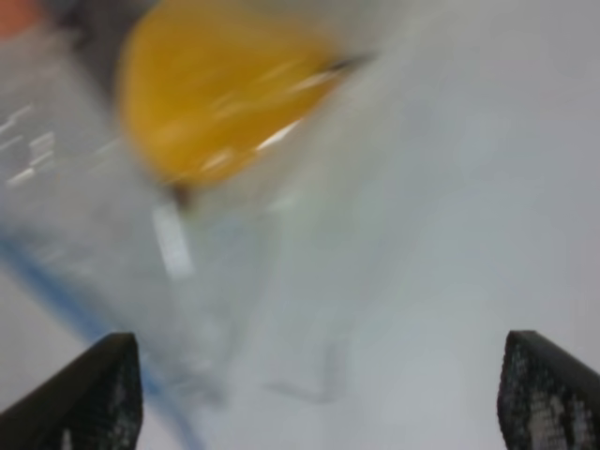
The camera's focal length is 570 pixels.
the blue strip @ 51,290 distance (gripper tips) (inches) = 11.8
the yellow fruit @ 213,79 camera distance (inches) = 9.8
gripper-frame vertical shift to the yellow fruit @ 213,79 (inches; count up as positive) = +1.4
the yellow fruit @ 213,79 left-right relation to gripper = left
